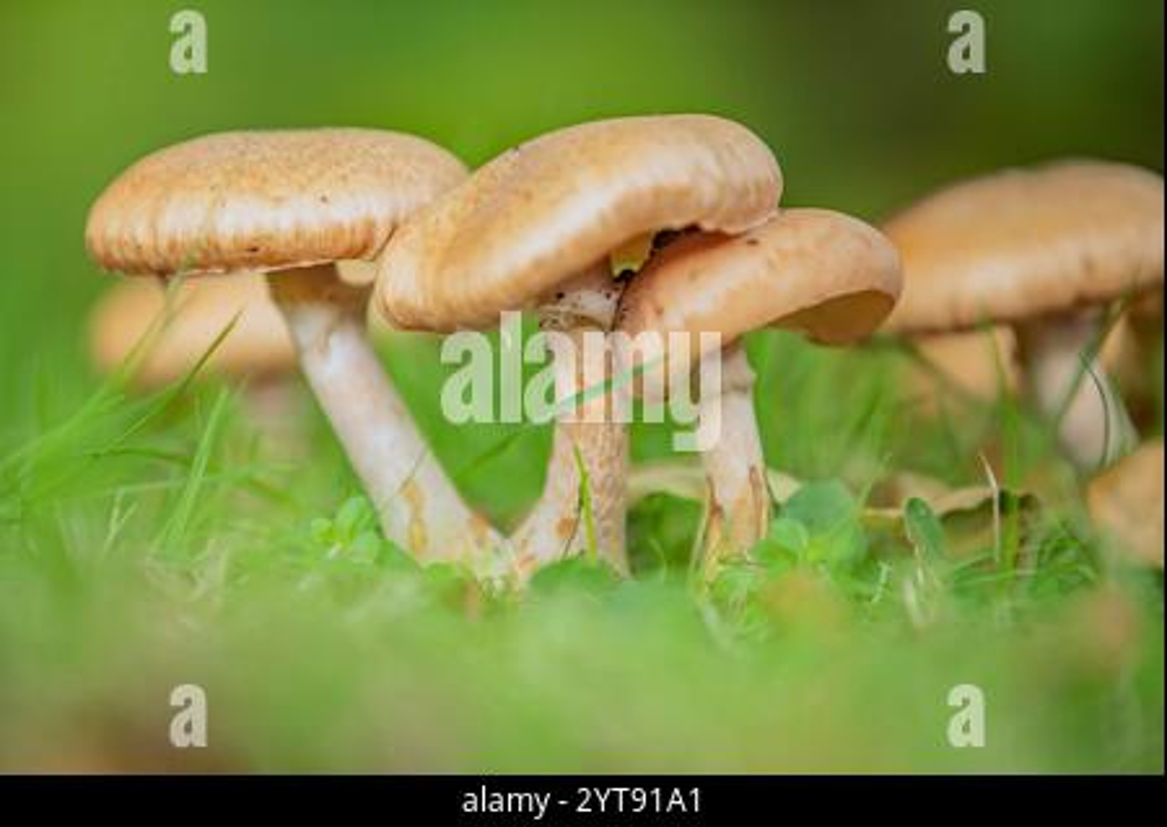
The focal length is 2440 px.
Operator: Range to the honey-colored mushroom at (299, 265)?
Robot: 15.9 in
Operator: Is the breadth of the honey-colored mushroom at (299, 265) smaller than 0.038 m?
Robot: no
